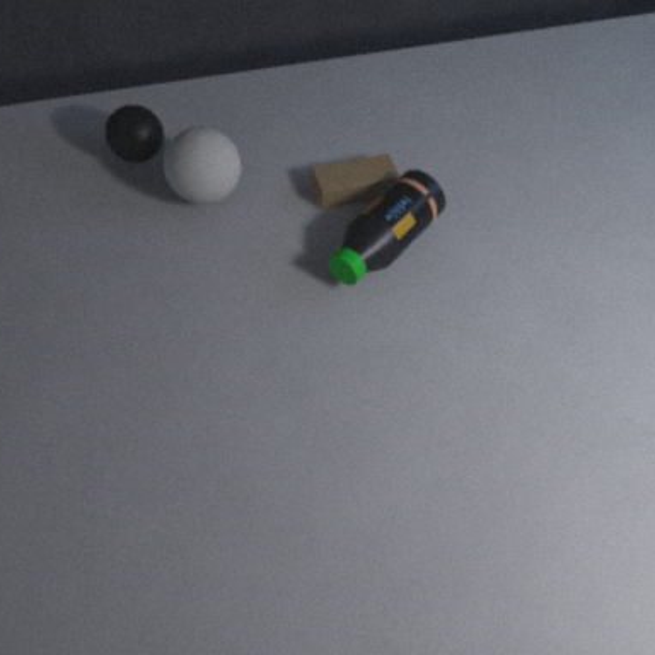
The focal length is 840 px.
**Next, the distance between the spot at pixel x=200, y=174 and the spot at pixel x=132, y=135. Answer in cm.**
8 centimeters

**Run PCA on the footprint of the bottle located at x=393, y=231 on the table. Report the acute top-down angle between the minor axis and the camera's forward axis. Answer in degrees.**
52°

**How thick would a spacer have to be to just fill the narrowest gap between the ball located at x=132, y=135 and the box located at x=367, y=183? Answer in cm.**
14 centimeters

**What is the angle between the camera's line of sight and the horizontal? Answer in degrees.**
55°

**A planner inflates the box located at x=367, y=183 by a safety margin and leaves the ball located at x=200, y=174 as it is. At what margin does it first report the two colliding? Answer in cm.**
6 centimeters

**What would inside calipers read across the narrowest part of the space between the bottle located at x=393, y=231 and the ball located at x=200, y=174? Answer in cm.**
11 centimeters

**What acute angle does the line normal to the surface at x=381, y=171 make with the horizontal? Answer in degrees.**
88°

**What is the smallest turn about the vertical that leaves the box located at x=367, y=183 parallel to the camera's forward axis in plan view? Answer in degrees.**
69°

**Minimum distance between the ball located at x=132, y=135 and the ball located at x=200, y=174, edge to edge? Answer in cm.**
2 centimeters

